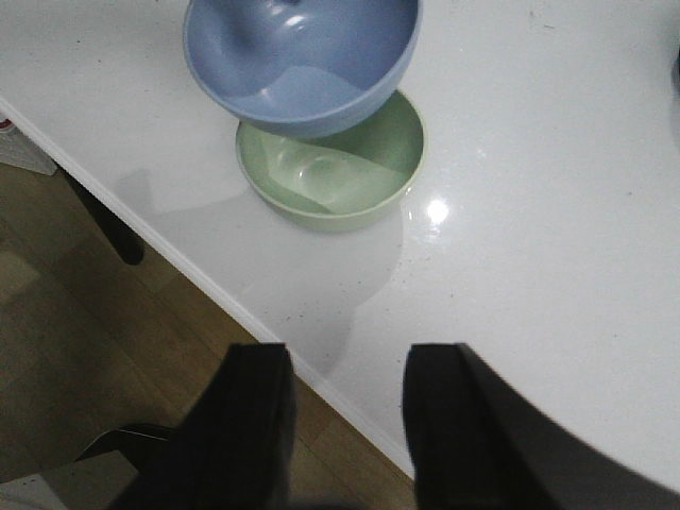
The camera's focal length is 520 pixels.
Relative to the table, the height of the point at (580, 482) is 11 inches.
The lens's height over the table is 14 inches.
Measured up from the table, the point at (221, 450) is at 10 inches.
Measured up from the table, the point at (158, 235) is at 0 inches.
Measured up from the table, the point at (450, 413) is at 10 inches.
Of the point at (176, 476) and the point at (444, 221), the point at (444, 221) is lower.
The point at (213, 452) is 10 inches above the table.
